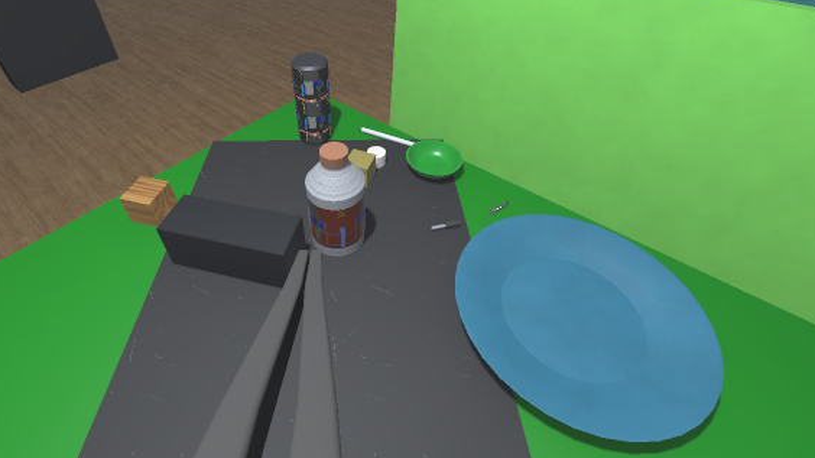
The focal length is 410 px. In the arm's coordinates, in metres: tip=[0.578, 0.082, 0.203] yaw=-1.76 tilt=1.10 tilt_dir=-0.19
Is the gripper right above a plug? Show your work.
Plug: at (448, 224)
Going straight down, the gripper lands at: (334, 450)
Gap right in the picture ~ 0.139 m
Gap up in the picture ~ 0.235 m
Picture right, in the arm's axes = (cos(yaw), sin(yaw)) = (cos(-1.76), sin(-1.76)) = (-0.188, -0.982)
Picture up, in the arm's axes = (-sin(yaw), cos(yaw)) = (0.982, -0.188)
Move = gap right * picture right + gap up * picture up = 0.139 * (-0.188, -0.982) + 0.235 * (0.982, -0.188) = (0.205, -0.181) m
New position = tip + move = (0.578, 0.082) + (0.205, -0.181) = (0.783, -0.099) m
Distance to move = sqrt(0.205**2 + (-0.181)**2) = 0.273 m
Lined up (within 0.02 m)? 0.273 >= 0.02, so no
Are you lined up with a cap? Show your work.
Cap: at (379, 155)
Going straight down, the gripper lands at: (334, 450)
Gap right in the picture ~ 0.060 m
Gap up in the picture ~ 0.360 m
Picture right, in the arm's axes = (cos(yaw), sin(yaw)) = (cos(-1.76), sin(-1.76)) = (-0.188, -0.982)
Picture up, in the arm's axes = (-sin(yaw), cos(yaw)) = (0.982, -0.188)
Move = gap right * picture right + gap up * picture up = 0.060 * (-0.188, -0.982) + 0.360 * (0.982, -0.188) = (0.342, -0.127) m
New position = tip + move = (0.578, 0.082) + (0.342, -0.127) = (0.920, -0.045) m
Distance to move = sqrt(0.342**2 + (-0.127)**2) = 0.365 m
Lined up (within 0.02 m)? 0.365 >= 0.02, so no
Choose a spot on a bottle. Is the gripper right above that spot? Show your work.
Bottle: at (335, 201)
Going straight down, the gripper lands at: (334, 450)
Gap right in the picture ~ 0.002 m
Gap up in the picture ~ 0.196 m
Picture right, in the arm's axes = (cos(yaw), sin(yaw)) = (cos(-1.76), sin(-1.76)) = (-0.188, -0.982)
Picture up, in the arm's axes = (-sin(yaw), cos(yaw)) = (0.982, -0.188)
Move = gap right * picture right + gap up * picture up = 0.002 * (-0.188, -0.982) + 0.196 * (0.982, -0.188) = (0.192, -0.039) m
New position = tip + move = (0.578, 0.082) + (0.192, -0.039) = (0.770, 0.043) m
Distance to move = sqrt(0.192**2 + (-0.039)**2) = 0.196 m
Lined up (within 0.02 m)? 0.196 >= 0.02, so no
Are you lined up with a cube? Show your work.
Cube: at (364, 163)
Going straight down, the gripper lands at: (334, 450)
Gap right in the picture ~ 0.038 m
Gap up in the picture ~ 0.324 m
Picture right, in the arm's axes = (cos(yaw), sin(yaw)) = (cos(-1.76), sin(-1.76)) = (-0.188, -0.982)
Picture up, in the arm's axes = (-sin(yaw), cos(yaw)) = (0.982, -0.188)
Move = gap right * picture right + gap up * picture up = 0.038 * (-0.188, -0.982) + 0.324 * (0.982, -0.188) = (0.311, -0.098) m
New position = tip + move = (0.578, 0.082) + (0.311, -0.098) = (0.889, -0.016) m
Distance to move = sqrt(0.311**2 + (-0.098)**2) = 0.326 m
Lined up (within 0.02 m)? 0.326 >= 0.02, so no
